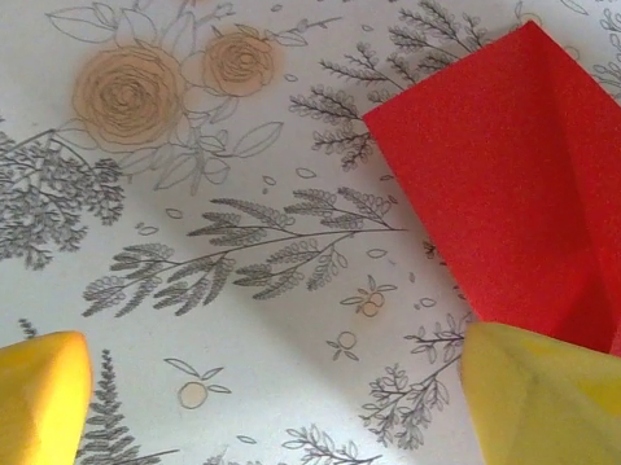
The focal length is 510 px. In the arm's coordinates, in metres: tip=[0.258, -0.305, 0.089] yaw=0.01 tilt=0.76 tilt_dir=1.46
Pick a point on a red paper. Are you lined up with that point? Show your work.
Red paper: at (537, 187)
Going straight down, the gripper lands at: (248, 342)
Gap right in the picture ≈ 0.102 m
Gap up in the picture ≈ 0.050 m
Picture right, in the arm's axes = (cos(yaw), sin(yaw)) = (cos(0.01), sin(0.01)) = (1.000, 0.010)
Picture up, in the arm's axes = (-sin(yaw), cos(yaw)) = (-0.010, 1.000)
Move = gap right × picture right + gap up × picture up = 0.102 × (1.000, 0.010) + 0.050 × (-0.010, 1.000) = (0.101, 0.051) m
Goal = tip + move = (0.258, -0.305) + (0.101, 0.051) = (0.359, -0.254) m
Distance to move = √(0.101² + 0.051²) = 0.113 m
Lined up (within 0.02 m)? 0.113 ≥ 0.02, so no
